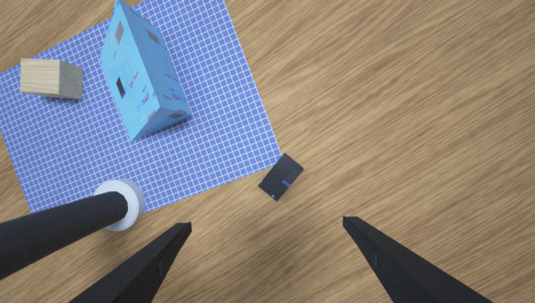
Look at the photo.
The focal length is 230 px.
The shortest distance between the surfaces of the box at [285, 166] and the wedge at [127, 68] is 0.164 meters.
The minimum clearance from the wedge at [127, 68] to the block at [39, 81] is 0.035 meters.
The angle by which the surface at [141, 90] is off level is 37°.
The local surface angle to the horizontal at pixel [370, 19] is 0°.
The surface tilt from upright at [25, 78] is 90°.
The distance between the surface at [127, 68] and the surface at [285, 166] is 0.275 meters.
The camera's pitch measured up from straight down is 7°.
